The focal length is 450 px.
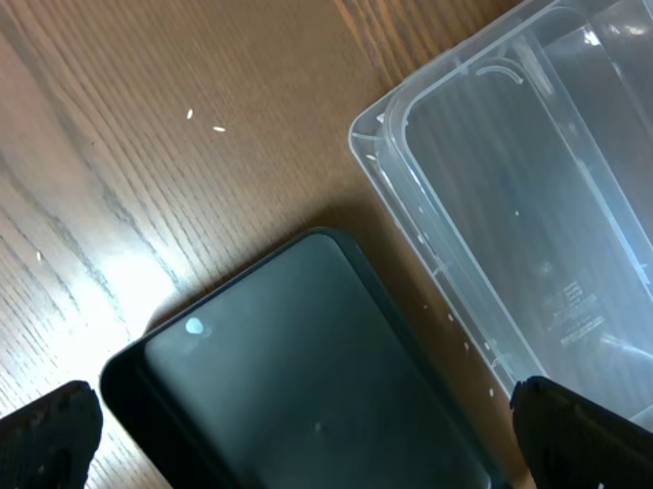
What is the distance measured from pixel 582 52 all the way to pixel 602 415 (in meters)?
0.31

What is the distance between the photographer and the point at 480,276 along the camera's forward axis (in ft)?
1.07

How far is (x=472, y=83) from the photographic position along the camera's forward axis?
0.31m

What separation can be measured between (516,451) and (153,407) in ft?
0.92

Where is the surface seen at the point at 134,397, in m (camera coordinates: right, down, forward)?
(-0.141, 0.112, 0.317)

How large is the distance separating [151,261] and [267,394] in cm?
12.8

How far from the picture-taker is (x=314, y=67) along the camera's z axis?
0.30m

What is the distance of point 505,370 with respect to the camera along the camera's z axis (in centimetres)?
34.0

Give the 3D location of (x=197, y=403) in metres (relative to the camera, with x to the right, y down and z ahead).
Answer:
(-0.095, 0.117, 0.322)

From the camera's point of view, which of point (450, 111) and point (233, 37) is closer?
point (233, 37)

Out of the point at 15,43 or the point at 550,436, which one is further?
the point at 15,43

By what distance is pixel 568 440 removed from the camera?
0.08 metres

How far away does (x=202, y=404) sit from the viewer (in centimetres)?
32.3

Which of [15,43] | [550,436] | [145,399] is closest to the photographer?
[550,436]

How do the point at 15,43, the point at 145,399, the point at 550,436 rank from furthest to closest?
the point at 145,399
the point at 15,43
the point at 550,436

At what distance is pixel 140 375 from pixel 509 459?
288 millimetres

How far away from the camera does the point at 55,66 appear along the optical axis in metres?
0.28

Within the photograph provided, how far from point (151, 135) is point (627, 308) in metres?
0.36

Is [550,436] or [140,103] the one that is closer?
[550,436]

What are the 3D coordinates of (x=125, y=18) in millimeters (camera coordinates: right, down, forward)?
(-129, -146, 278)

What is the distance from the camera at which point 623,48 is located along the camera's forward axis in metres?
0.31

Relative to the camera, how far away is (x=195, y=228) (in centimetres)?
30.4
